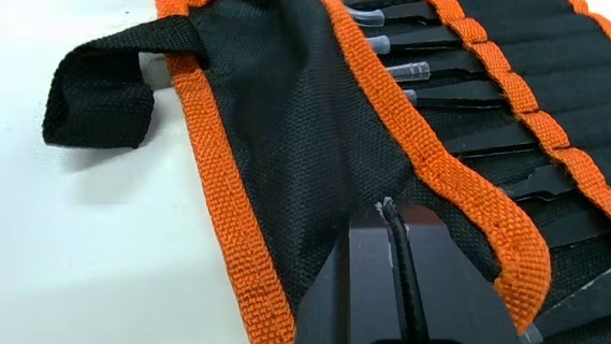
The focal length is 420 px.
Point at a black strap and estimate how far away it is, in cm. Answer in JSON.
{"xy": [99, 98], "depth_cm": 11.0}
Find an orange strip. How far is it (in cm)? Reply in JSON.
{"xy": [263, 304], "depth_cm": 9.4}
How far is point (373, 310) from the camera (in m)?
0.061
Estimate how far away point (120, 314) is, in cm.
9.6
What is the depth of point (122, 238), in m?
0.106
